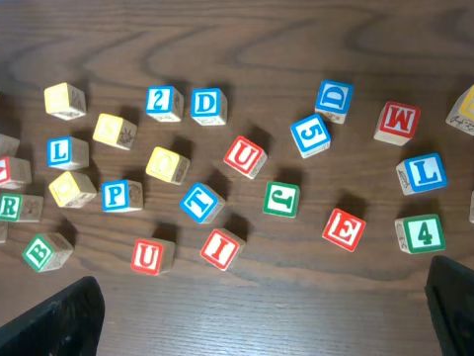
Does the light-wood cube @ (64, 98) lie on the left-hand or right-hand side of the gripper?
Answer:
left
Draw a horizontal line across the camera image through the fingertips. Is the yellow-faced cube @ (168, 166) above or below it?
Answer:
Above.
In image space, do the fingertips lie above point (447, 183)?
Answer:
No.
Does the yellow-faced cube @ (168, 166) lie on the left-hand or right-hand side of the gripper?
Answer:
left
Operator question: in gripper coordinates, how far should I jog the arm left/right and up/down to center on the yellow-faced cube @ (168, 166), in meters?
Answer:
0.088 to the left, 0.055 down
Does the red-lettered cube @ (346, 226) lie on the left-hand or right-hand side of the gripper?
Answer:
right
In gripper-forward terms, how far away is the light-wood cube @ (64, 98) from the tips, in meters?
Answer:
0.292
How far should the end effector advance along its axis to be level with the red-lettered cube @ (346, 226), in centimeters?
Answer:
17.0
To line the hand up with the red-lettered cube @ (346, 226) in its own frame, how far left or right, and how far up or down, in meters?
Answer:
0.081 to the right, 0.088 down
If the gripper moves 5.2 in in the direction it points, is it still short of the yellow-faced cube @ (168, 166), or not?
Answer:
Yes.
